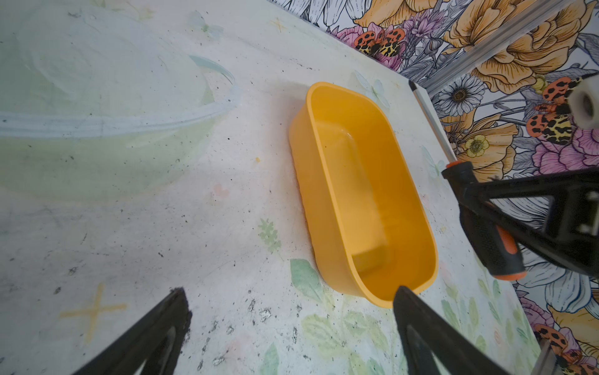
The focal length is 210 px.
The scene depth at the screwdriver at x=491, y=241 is 17.8cm.
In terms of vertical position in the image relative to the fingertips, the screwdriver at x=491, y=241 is further up.
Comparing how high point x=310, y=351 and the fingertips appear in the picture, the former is lower.
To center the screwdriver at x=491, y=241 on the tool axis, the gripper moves 17.1cm right and 3.5cm down.
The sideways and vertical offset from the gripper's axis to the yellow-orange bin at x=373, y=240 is 12.3cm right and 12.6cm down.
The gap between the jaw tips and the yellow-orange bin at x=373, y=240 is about 25.3cm.
